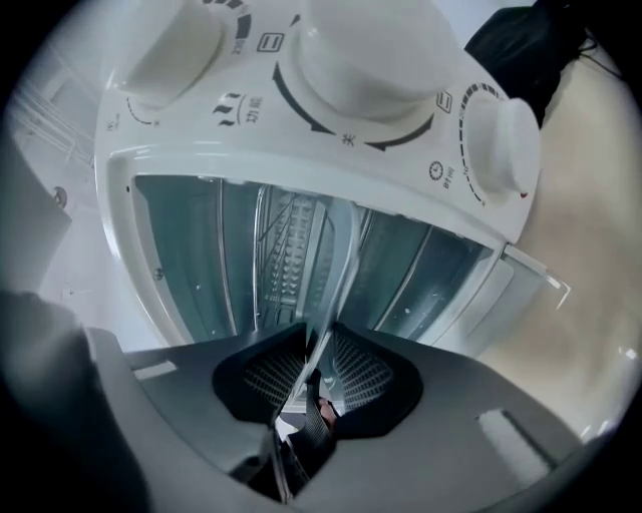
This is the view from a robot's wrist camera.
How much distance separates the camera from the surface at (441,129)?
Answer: Somewhere near 3.2 cm.
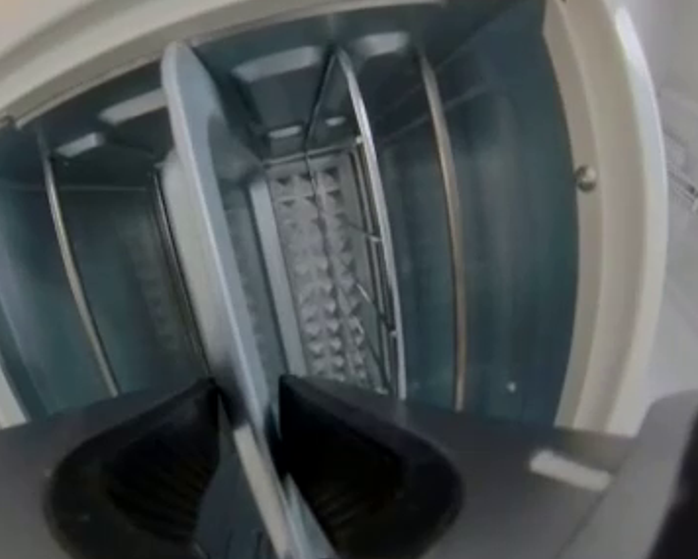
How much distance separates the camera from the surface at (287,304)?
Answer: Somewhere near 30.6 cm.
